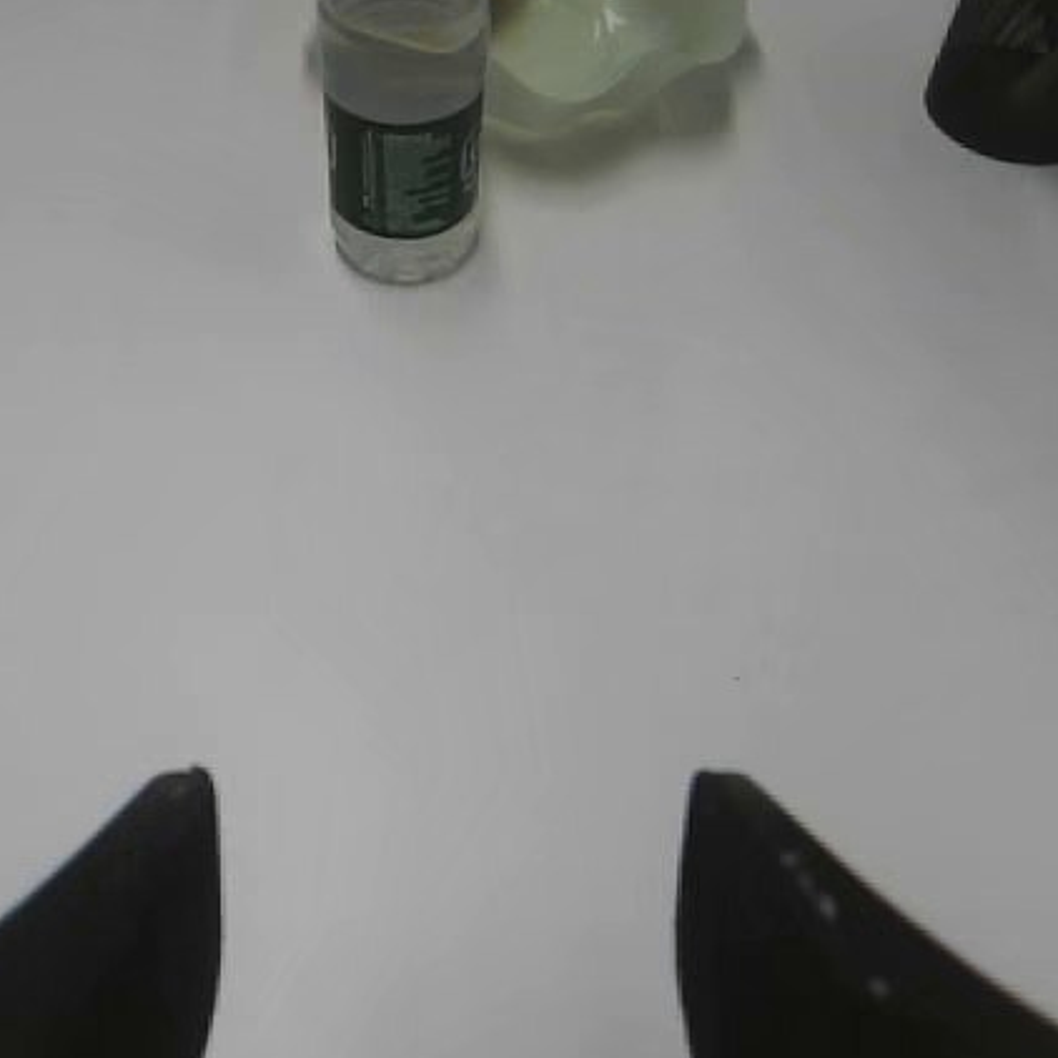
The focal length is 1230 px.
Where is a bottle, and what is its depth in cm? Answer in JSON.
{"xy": [399, 33], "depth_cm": 41.0}
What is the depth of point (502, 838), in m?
0.36
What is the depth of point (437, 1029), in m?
0.33
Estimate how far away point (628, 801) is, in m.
0.36
